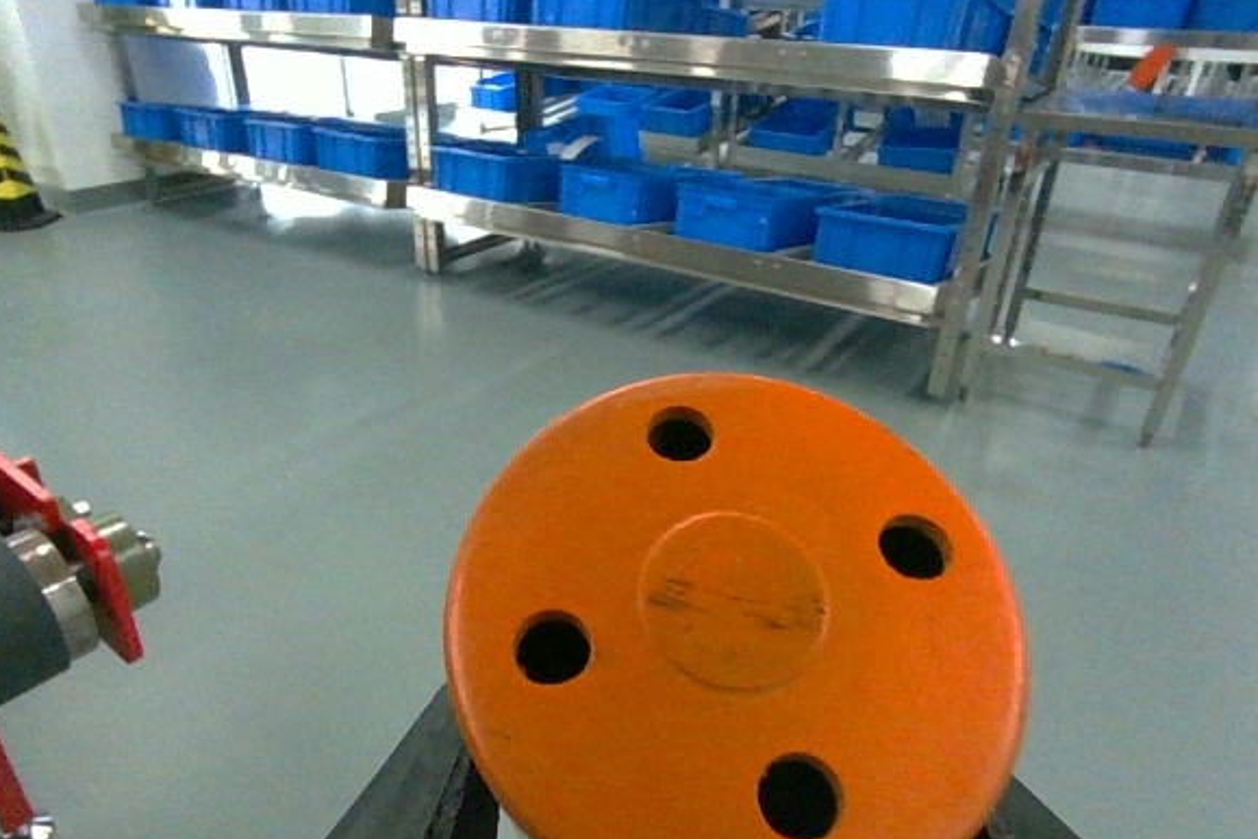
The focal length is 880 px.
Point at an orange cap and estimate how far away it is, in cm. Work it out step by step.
Pixel: (739, 644)
Edge pixels: (448, 652), (1024, 652)
Span in pixels = 1024 - 448 = 576 px
True span ≈ 4.3 cm
Depth = focal length * true span / span in pixels = 880 * 4.3 / 576 = 6.6 cm
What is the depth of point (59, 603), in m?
0.496
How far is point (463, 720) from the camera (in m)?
0.066
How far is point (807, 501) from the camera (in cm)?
6.7
